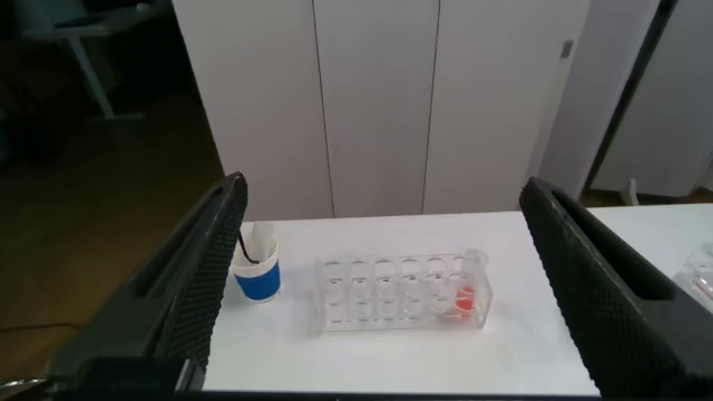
Ranking the point at 341,381 and the point at 299,198 by distance from the camera, which comes out farther?
the point at 299,198
Which lies at a shorter distance from the camera: the point at 466,202 or the point at 236,309?
the point at 236,309
Tell which is farther away: the point at 347,116 or the point at 315,27.
the point at 347,116
Please report the distance between the lens and the point at 274,85. Roughly is fine.
approx. 121 centimeters
